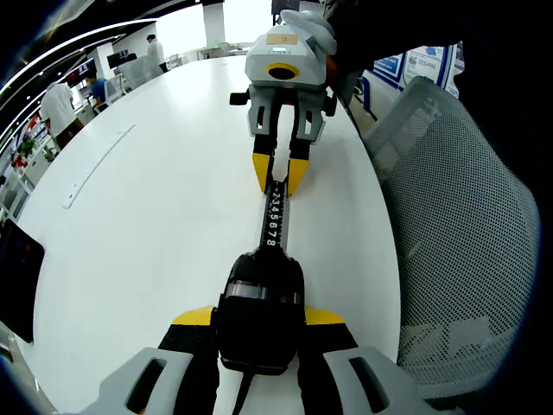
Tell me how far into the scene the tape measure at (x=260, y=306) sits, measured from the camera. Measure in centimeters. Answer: It's roughly 8.1 cm from the lens.
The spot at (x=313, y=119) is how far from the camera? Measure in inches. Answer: Roughly 6.8 in.
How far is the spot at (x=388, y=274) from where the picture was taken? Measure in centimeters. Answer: 17.1 cm or so.
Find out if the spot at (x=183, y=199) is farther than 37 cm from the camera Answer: No.
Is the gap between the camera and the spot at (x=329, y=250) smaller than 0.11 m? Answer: No.
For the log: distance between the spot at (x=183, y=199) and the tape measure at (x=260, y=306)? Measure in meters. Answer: It comes to 0.193 m.
